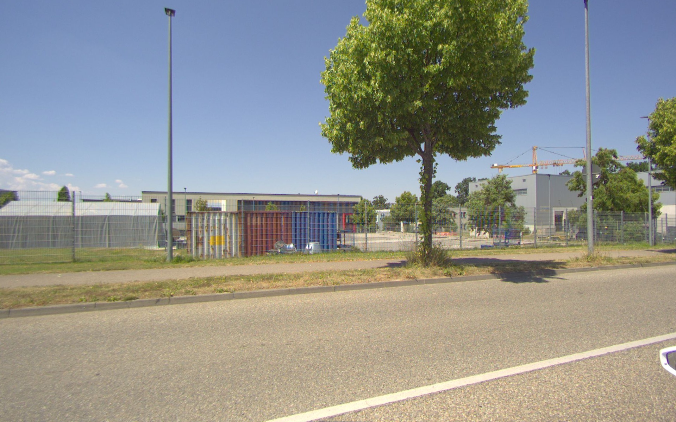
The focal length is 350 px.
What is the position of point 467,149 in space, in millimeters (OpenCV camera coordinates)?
(3623, -1757, 9926)

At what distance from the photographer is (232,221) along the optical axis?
1649 cm

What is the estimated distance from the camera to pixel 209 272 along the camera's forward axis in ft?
27.5

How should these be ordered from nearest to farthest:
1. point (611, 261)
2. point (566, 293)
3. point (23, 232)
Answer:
point (566, 293) → point (611, 261) → point (23, 232)

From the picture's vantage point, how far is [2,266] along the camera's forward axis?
9131mm

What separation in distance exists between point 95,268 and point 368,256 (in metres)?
7.91

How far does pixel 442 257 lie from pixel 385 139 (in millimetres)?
3196

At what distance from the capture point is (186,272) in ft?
26.7

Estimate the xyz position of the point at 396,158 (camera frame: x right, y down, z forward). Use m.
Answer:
(1.45, -1.39, 9.03)

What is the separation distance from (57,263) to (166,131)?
4.68 meters

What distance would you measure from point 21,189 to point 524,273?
13934 millimetres

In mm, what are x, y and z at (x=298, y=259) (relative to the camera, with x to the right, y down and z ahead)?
(-1383, 1422, 11270)

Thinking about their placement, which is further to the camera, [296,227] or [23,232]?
[23,232]

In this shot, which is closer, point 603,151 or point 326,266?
point 326,266

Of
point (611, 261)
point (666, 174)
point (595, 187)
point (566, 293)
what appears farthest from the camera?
point (595, 187)

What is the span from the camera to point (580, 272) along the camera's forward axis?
8.98 meters

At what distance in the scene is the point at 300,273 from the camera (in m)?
7.81

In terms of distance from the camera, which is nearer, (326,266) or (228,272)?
(228,272)

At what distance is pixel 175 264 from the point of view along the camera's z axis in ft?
31.9

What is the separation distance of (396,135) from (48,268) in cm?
923

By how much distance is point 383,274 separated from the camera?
7522 mm

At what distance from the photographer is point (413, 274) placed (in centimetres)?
765

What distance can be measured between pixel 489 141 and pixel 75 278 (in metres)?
10.7
